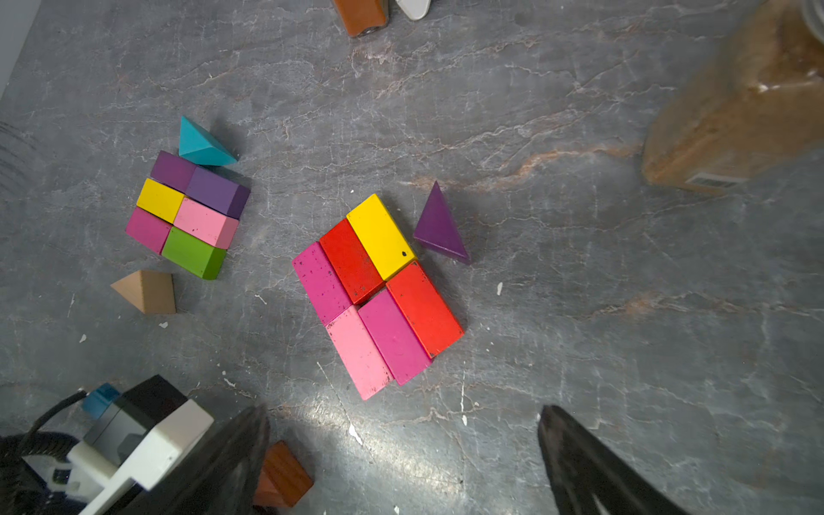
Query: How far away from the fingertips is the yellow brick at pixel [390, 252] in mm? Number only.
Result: 137
